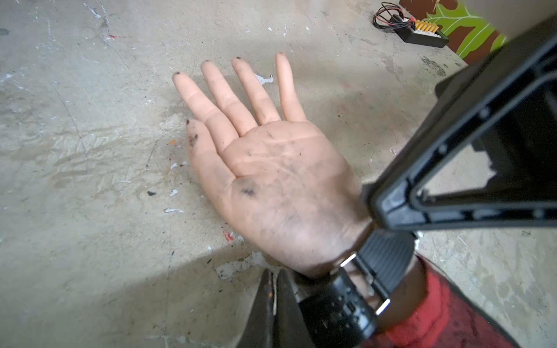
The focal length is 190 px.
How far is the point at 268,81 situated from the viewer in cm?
22.1

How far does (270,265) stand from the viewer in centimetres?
13.1

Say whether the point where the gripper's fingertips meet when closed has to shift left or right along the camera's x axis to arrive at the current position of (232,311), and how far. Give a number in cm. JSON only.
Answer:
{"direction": "left", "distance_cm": 2.6}

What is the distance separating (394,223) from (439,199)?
0.022 m

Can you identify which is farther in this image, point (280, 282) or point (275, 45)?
point (275, 45)

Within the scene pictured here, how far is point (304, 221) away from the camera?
3.82 inches

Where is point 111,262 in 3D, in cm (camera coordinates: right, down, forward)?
(-9.2, 4.8, 10.9)

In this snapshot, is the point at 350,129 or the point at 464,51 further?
the point at 464,51

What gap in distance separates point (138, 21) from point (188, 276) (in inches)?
9.68

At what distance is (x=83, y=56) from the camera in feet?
0.547

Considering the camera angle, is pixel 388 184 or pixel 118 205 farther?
pixel 118 205

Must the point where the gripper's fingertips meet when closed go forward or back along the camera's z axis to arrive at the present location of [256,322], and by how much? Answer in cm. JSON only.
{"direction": "back", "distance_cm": 3.1}

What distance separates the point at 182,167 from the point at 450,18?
76.0 centimetres

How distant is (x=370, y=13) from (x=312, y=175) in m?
0.497

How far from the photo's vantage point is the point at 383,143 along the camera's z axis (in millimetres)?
227

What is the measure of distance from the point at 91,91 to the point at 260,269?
0.598 ft

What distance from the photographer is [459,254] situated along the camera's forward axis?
0.182 meters

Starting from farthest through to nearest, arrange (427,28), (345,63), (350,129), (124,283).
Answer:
(427,28)
(345,63)
(350,129)
(124,283)

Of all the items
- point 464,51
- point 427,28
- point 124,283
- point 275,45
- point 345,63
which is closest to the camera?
point 124,283

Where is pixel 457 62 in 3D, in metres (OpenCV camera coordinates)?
(0.408, -0.229, 0.441)

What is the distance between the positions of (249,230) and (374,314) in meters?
0.066

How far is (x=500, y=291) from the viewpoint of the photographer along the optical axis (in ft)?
0.575

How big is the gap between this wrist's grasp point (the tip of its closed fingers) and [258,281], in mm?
35

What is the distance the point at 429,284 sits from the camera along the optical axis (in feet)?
0.297

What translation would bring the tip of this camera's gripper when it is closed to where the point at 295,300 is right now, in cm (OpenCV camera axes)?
(0.7, -0.4, -2.1)

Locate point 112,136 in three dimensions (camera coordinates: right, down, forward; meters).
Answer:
(-0.120, -0.024, 0.142)

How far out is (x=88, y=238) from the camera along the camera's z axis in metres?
0.111
